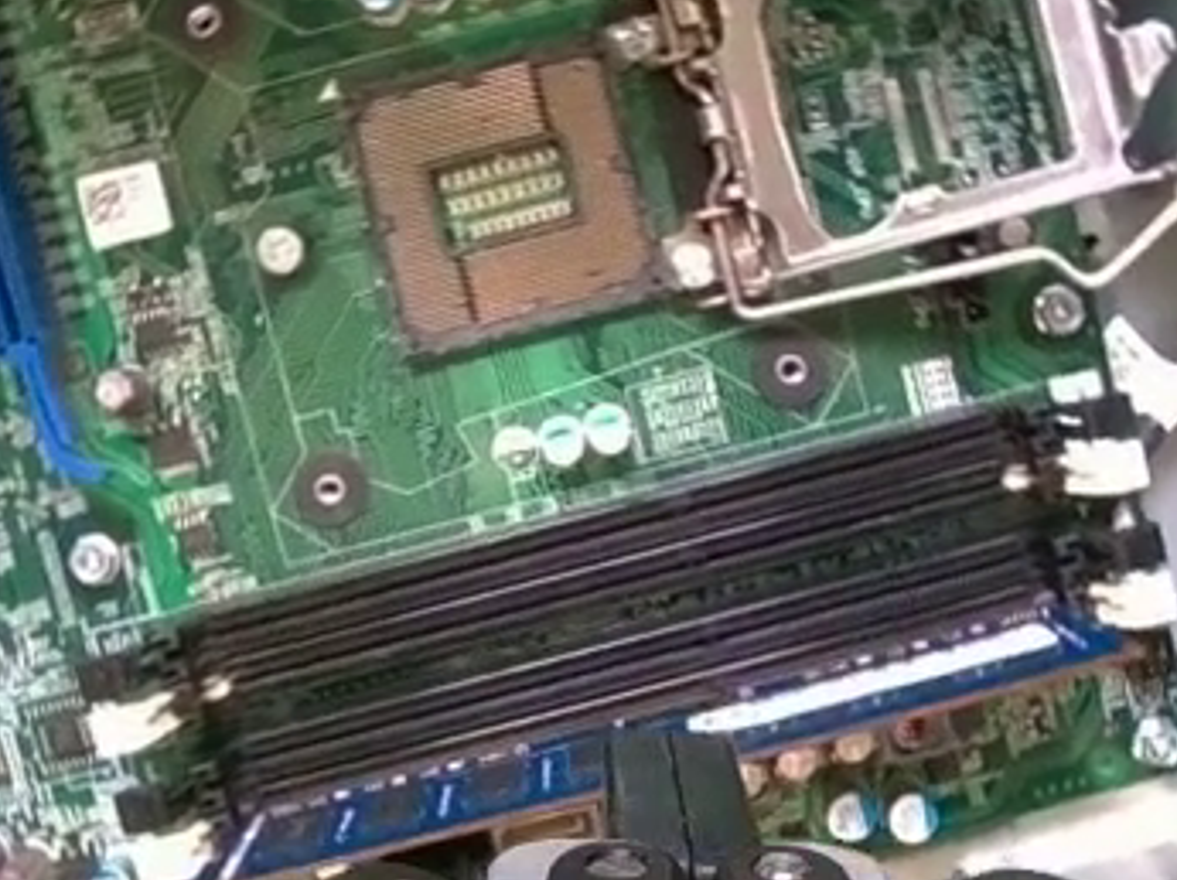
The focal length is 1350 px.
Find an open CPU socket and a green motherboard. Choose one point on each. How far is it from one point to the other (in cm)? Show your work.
Open CPU socket: pixel (506, 199), depth ≈ 20.9 cm
Green motherboard: pixel (267, 370), depth ≈ 21.1 cm
Gap in the image plane ≈ 4.6 cm
Depth gap = 21.1 − 20.9 = 0.2 cm
Total distance = √(gap in the image plane² + depth gap²) = √(4.6² + 0.2²) = 4.6 cm
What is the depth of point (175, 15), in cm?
20.7
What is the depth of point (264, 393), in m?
0.211
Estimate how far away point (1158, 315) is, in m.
0.222
